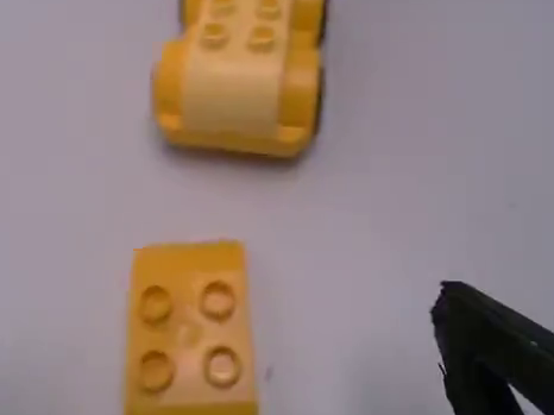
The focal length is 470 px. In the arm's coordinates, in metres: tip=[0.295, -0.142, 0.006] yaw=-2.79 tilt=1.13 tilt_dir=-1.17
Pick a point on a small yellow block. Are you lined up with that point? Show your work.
Small yellow block: pixel (189, 333)
Where the gripper would land if lowered vertically: (224, 344)
Offset right in the image ≈ -0.009 m
Offset up in the image ≈ 0.002 m
Image right, in the arm's axes = (cos(yaw), sin(yaw)) = (cos(-2.79), sin(-2.79)) = (-0.939, -0.344)
Image up, in the arm's axes = (-sin(yaw), cos(yaw)) = (0.344, -0.939)
Move = offset right * image right + offset up * image up = -0.009 * (-0.939, -0.344) + 0.002 * (0.344, -0.939) = (0.009, 0.001) m
New position = tip + move = (0.295, -0.142) + (0.009, 0.001) = (0.304, -0.141) m
Distance to move = sqrt(0.009^2 + 0.001^2) = 0.009 m
Lined up (within 0.02 m)? 0.009 < 0.02, so yes
